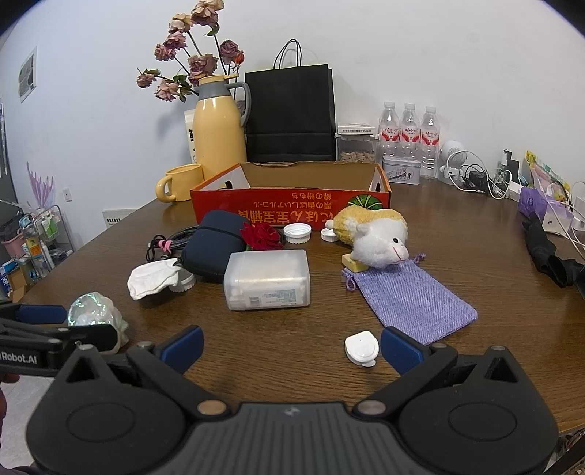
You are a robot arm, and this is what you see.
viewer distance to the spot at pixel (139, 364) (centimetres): 7
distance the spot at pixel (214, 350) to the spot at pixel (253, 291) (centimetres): 7
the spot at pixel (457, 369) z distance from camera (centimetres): 8
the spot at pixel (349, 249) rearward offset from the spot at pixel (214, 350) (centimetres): 14
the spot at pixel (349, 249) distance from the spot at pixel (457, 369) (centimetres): 31
